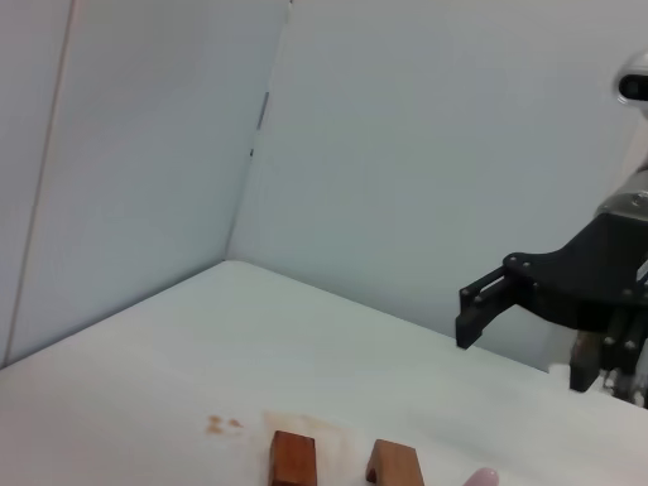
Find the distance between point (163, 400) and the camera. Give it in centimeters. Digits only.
56.1
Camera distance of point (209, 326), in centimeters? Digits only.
71.0
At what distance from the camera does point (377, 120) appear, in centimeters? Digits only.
85.7
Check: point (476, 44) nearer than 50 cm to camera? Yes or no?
No.
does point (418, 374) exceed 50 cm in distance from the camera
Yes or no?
Yes.
